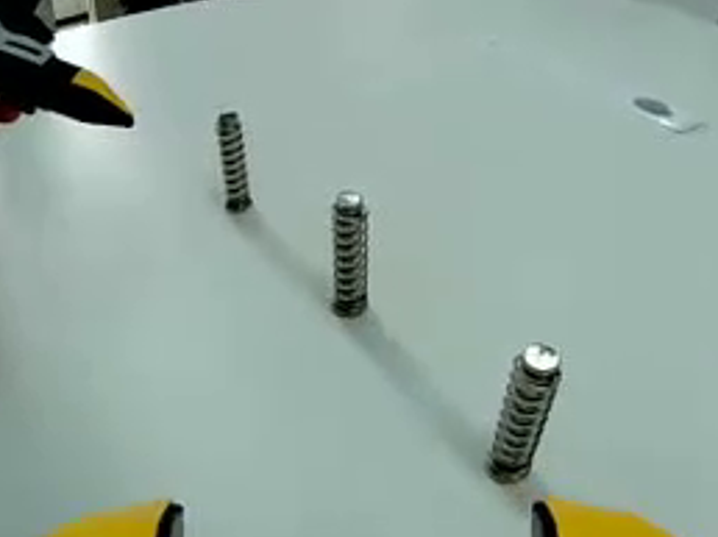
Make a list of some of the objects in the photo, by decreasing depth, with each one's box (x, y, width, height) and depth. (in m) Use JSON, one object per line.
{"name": "metal spring", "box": [217, 111, 33, 100], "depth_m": 0.312}
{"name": "metal spring", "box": [331, 192, 39, 125], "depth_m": 0.237}
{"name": "metal spring", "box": [487, 345, 75, 136], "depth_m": 0.163}

